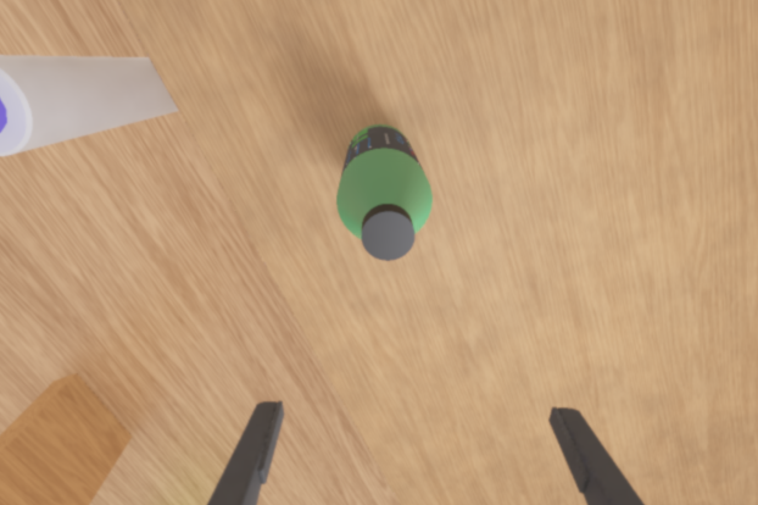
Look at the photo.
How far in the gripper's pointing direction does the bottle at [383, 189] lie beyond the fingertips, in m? ~0.136 m
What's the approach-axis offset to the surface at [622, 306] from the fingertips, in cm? ~29.8 cm
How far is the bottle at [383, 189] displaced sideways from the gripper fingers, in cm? left: 1.1 cm
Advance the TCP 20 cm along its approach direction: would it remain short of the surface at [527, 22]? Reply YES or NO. YES
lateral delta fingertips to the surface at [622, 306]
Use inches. right: 10.8 in
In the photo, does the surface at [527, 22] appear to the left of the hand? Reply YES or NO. NO
